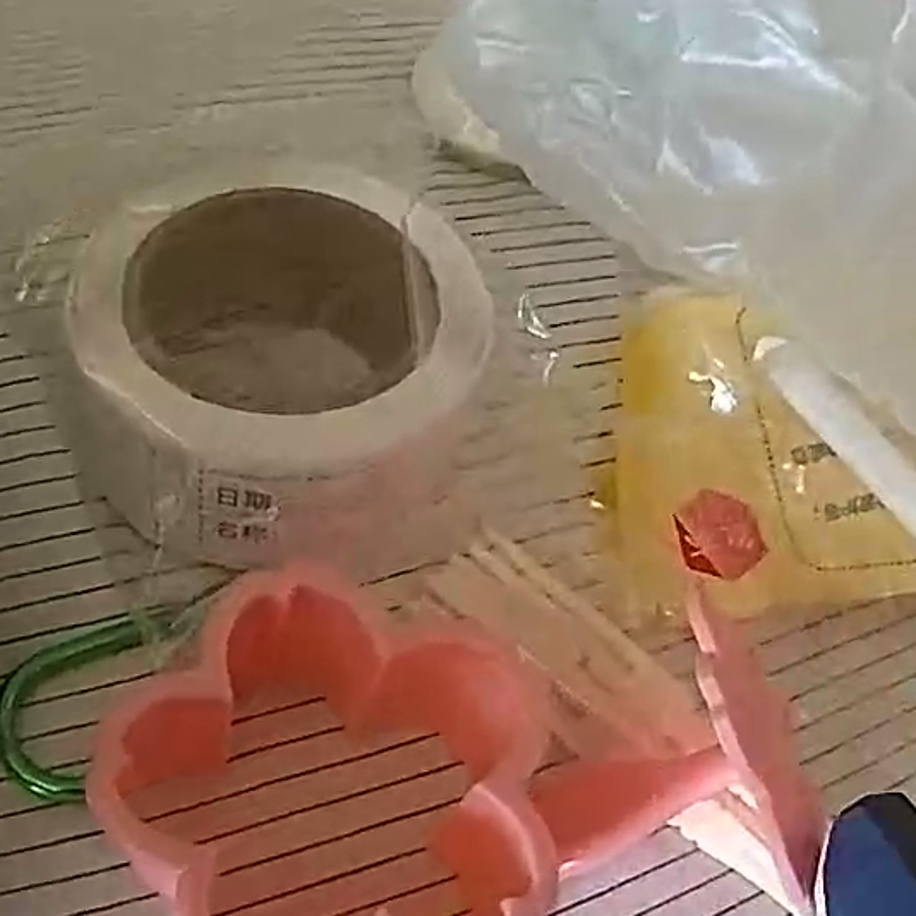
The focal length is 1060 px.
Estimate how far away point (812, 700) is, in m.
0.154
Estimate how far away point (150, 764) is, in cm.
12.5
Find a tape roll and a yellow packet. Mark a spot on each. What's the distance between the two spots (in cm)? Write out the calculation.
Tape roll: at (278, 364), depth ≈ 15.4 cm
Yellow packet: at (748, 453), depth ≈ 16.9 cm
Gap across the image ≈ 7.7 cm
Depth gap = 16.9 - 15.4 = 1.5 cm
Straight-line distance = √(gap across the image² + depth gap²) = √(7.7² + 1.5²) = 7.8 cm
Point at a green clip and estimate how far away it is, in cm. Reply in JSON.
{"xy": [48, 714], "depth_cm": 13.7}
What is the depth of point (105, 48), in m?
0.217
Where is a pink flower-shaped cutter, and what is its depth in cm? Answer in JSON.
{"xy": [331, 796], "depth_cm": 13.6}
